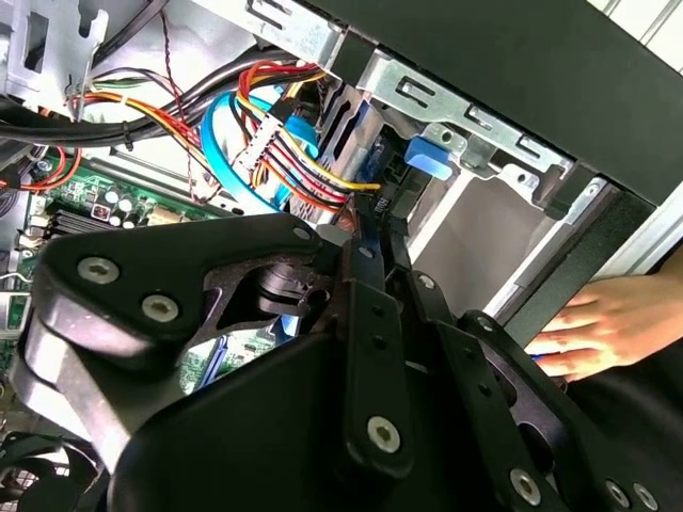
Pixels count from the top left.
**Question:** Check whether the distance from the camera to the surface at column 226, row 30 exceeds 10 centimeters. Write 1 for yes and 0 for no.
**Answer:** 1

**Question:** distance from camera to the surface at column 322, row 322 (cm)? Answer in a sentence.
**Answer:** Looking through the camera, the surface at column 322, row 322 is about 9.9 centimeters away.

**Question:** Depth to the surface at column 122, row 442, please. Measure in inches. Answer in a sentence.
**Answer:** The distance between the lens and the surface at column 122, row 442 is 2.4 inches.

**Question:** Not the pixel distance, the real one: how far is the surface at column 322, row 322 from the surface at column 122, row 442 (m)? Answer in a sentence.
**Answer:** The Euclidean distance from the surface at column 322, row 322 to the surface at column 122, row 442 measures 0.048 meters.

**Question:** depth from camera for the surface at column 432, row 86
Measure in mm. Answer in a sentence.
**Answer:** The range from the camera to the surface at column 432, row 86 is 126 millimeters.

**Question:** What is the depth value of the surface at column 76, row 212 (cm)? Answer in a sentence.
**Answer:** The surface at column 76, row 212 has a depth from the camera of 29.0 centimeters.

